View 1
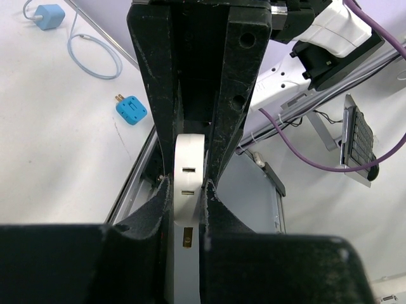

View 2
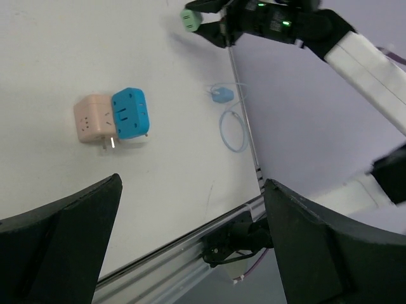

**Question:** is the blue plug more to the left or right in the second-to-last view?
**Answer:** left

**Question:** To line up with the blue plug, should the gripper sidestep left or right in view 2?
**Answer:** left

